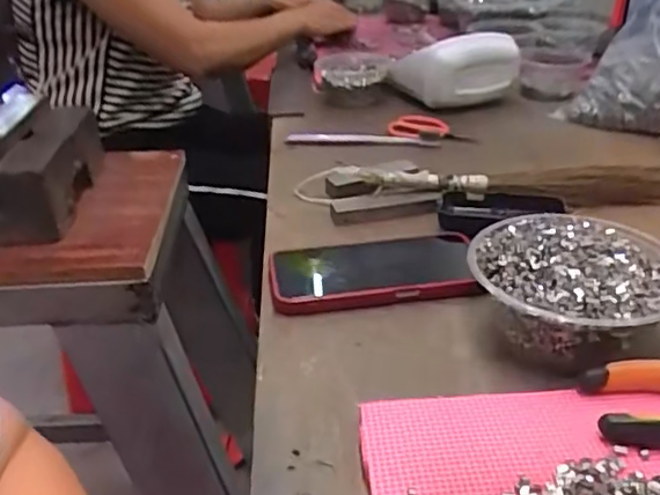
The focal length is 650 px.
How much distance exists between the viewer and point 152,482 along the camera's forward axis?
0.702 metres

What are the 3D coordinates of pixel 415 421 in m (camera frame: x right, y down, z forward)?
(0.048, 0.098, 0.365)

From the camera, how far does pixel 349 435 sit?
0.377 metres

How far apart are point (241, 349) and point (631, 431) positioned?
0.771 meters

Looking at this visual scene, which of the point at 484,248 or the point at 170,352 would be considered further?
the point at 170,352

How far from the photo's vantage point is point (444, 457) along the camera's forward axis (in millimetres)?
340

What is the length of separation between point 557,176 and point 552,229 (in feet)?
0.699

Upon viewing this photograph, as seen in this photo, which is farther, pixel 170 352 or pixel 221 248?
pixel 221 248

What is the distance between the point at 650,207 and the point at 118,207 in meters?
0.570

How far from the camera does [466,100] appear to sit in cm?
91.2

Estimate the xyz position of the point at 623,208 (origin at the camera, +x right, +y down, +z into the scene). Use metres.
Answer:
(0.292, -0.039, 0.646)

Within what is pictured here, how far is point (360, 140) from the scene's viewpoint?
787 mm

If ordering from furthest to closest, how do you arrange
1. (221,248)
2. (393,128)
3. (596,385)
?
(221,248)
(393,128)
(596,385)

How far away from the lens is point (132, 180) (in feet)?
2.611

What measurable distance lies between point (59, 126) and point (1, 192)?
11.5 centimetres

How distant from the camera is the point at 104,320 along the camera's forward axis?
2.132ft

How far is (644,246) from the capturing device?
0.450 metres

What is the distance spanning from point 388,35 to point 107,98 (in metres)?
0.504

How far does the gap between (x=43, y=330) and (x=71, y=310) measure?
37mm

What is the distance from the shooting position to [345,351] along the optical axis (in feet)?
1.477

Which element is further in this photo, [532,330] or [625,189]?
[625,189]

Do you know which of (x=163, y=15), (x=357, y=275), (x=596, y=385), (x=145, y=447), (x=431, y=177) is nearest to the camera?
(x=596, y=385)

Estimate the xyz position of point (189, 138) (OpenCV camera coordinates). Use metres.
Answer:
(-0.255, -0.198, 1.188)
